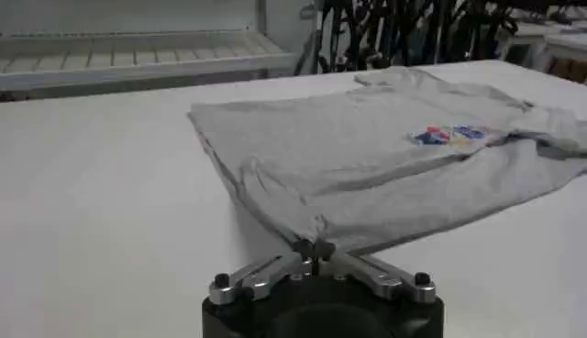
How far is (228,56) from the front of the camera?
3.164 feet

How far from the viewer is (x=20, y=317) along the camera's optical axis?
0.205m

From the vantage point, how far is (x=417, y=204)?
31.5 centimetres

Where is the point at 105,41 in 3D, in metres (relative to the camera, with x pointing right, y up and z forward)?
(-0.622, 0.432, 0.991)

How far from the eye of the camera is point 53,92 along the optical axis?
105.2cm

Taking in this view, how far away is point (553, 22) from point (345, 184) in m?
2.124

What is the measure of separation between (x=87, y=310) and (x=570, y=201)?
1.558ft

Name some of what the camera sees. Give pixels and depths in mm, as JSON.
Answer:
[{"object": "shirt", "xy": [385, 156], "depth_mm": 387}]

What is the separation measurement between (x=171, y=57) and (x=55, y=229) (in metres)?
0.774

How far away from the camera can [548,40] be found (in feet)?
4.232

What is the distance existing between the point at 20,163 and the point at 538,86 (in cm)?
95.3

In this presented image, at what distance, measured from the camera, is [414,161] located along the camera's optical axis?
0.374 m

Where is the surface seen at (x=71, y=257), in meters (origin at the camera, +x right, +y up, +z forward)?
(-0.183, -0.069, 0.245)

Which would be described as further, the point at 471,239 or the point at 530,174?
the point at 530,174

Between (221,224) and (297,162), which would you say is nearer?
(221,224)

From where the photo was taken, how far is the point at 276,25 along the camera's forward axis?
1277 mm

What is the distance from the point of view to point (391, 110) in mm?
514

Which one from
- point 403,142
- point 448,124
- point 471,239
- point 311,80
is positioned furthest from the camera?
point 311,80
